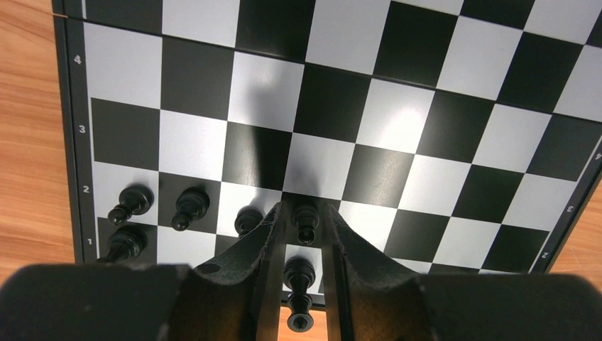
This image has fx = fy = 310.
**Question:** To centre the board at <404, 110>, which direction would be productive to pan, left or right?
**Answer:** Right

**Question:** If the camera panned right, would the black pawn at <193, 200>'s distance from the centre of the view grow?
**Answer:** Yes

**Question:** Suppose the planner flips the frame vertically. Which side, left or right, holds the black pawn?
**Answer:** Left

